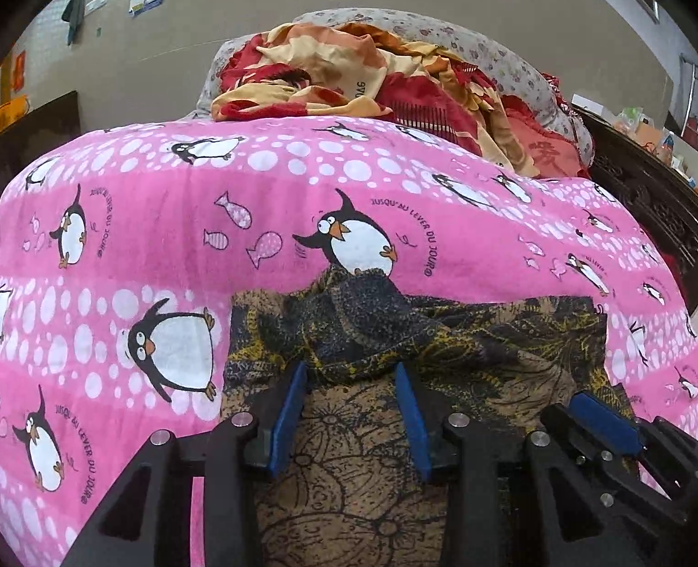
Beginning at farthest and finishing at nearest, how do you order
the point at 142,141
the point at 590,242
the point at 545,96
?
the point at 545,96
the point at 590,242
the point at 142,141

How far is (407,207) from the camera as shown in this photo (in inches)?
6.13

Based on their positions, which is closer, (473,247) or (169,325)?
(169,325)

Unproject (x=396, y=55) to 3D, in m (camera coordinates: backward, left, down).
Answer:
(-0.507, -0.114, -0.557)

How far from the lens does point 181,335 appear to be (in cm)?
11.6

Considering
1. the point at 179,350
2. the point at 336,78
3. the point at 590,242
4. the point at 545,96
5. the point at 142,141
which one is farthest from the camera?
the point at 545,96

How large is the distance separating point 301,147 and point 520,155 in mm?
674

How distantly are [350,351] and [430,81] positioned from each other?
61.4cm

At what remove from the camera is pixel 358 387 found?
0.354ft

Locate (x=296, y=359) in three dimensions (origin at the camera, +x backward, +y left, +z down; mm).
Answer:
(-112, 22, 31)

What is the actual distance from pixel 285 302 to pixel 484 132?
0.640 meters

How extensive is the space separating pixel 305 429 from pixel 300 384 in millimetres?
19

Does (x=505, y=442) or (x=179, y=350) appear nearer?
(x=505, y=442)

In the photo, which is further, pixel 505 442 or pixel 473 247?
pixel 473 247

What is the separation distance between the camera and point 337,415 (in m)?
0.100

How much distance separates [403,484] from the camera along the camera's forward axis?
8.0cm

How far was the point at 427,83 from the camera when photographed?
0.478 meters

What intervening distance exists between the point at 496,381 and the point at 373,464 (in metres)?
0.070

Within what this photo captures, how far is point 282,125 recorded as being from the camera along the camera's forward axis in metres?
0.217

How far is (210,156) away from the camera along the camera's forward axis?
0.479 ft

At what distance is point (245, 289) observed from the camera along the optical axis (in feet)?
0.426

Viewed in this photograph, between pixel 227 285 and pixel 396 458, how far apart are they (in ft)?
0.353

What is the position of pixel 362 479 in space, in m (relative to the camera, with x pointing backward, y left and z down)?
(-0.082, -0.005, 0.069)
